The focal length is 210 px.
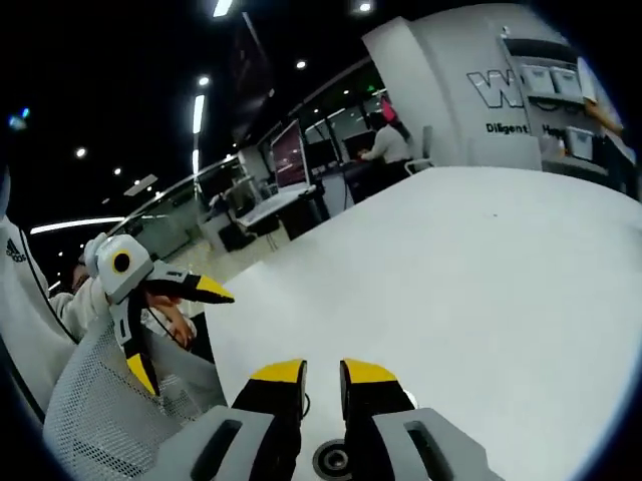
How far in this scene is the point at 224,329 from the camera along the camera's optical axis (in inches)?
13.71

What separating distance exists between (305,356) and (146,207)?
5.684m

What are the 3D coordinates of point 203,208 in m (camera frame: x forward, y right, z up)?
(4.286, -2.801, 1.073)

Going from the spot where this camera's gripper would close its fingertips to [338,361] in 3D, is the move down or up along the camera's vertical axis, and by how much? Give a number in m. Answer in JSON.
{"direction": "down", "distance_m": 0.060}

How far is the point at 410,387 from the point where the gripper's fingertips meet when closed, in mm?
109

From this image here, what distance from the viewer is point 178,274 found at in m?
0.218

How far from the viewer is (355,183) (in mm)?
2087

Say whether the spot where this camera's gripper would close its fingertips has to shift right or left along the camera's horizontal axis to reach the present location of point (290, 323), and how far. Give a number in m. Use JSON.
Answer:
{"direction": "left", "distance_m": 0.055}

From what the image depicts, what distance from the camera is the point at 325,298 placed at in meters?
0.337

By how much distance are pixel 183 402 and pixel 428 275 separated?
0.391 meters

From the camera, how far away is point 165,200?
398.6cm

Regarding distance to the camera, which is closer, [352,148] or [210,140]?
[352,148]

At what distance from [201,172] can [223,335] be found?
521.2cm

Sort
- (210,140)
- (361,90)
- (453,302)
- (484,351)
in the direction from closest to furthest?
(484,351)
(453,302)
(361,90)
(210,140)

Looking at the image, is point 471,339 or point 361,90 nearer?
point 471,339

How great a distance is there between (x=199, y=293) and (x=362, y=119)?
4.024 metres

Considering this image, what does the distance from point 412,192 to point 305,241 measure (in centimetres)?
40.2

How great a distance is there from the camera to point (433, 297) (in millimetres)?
252

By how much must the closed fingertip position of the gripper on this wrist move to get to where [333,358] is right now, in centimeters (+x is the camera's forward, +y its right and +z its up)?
(10.3, 0.7, -5.9)

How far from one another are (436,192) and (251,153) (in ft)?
16.484

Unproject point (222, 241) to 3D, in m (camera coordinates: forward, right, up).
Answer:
(3.600, -1.873, 0.260)

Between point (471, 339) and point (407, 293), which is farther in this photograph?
point (407, 293)

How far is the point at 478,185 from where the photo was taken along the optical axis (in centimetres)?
53.5

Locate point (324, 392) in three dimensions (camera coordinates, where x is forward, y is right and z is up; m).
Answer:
(0.190, 0.001, -0.145)

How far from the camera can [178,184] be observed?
4.055 meters

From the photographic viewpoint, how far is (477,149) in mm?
802

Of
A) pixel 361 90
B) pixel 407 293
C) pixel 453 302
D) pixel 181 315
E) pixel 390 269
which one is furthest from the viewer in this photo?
pixel 361 90
